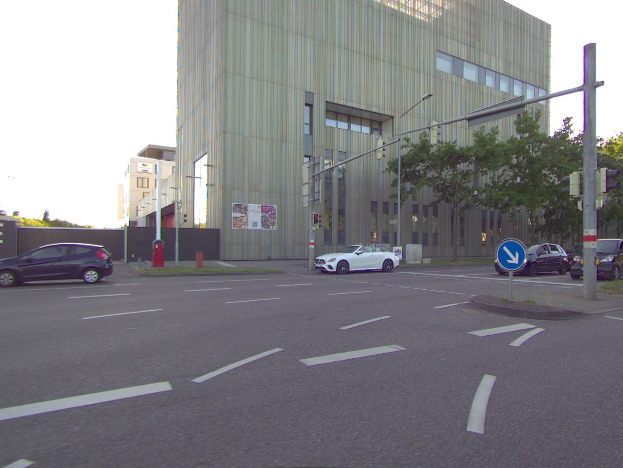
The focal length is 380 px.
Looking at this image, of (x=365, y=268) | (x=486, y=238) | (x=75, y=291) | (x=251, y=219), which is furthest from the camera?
(x=486, y=238)

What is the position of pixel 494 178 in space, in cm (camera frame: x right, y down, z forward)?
(1643, -476, 3440)

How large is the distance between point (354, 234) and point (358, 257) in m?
13.1

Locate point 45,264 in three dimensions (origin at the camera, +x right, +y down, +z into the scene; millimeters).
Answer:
(-9294, 1027, 13460)

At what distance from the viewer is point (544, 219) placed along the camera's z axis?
137 ft

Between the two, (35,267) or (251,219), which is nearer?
(35,267)

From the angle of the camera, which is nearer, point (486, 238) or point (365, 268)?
point (365, 268)

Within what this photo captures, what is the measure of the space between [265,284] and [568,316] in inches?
331

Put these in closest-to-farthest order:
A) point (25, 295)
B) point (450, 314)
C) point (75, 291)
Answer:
point (450, 314), point (25, 295), point (75, 291)

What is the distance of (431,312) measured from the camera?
7.46 m

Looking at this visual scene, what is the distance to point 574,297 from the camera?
950 cm

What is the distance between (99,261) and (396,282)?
10.8m

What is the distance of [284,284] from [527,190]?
28.6m

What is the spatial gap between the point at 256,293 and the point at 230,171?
18.1 metres

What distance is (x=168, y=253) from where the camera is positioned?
2526 centimetres

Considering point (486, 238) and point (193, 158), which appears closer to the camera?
point (193, 158)

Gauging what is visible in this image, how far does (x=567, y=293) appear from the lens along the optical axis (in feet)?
32.4

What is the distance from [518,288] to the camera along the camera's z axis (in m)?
11.0

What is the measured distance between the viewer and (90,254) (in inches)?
551

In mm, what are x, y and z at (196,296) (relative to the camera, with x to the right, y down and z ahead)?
(-2928, 1522, 9748)

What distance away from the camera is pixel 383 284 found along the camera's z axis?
1263 cm

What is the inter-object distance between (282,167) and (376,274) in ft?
47.9

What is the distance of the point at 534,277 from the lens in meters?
14.6
